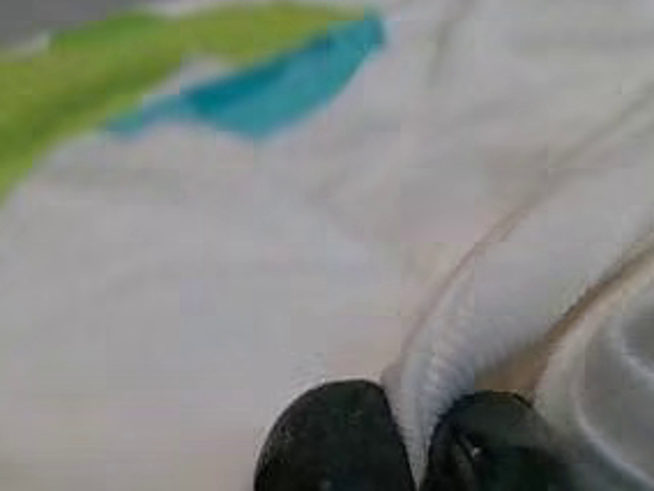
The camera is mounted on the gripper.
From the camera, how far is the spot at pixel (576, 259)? About 10.2 cm.
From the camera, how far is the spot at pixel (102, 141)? About 17.9 cm.
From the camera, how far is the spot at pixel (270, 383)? About 11.0 cm.
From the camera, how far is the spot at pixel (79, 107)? About 23.9 cm.
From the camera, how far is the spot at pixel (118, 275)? About 13.7 cm.
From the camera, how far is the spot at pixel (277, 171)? About 16.0 cm.
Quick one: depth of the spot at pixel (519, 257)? About 10.4 cm.
